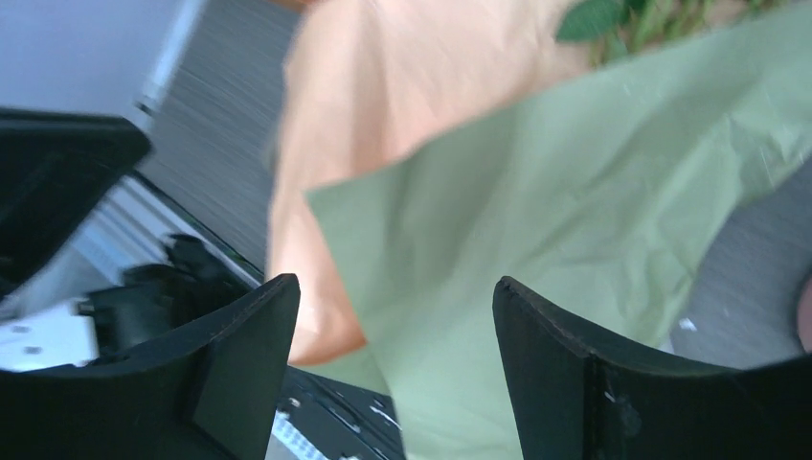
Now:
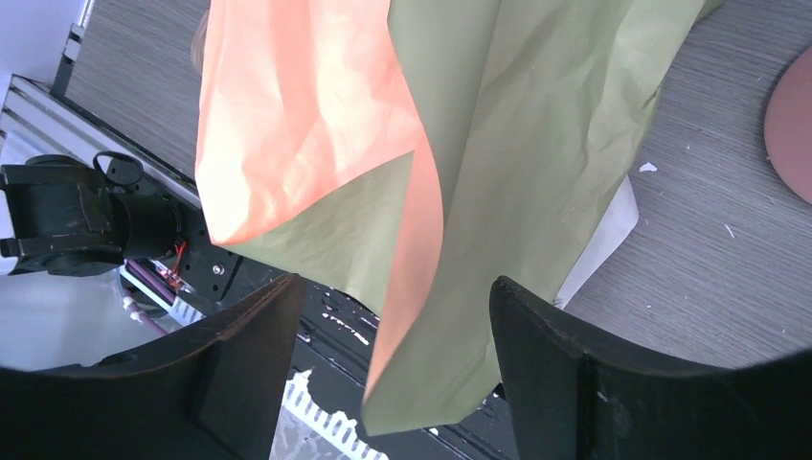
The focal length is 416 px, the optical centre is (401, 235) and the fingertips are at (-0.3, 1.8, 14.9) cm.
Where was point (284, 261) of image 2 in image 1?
[356, 378]
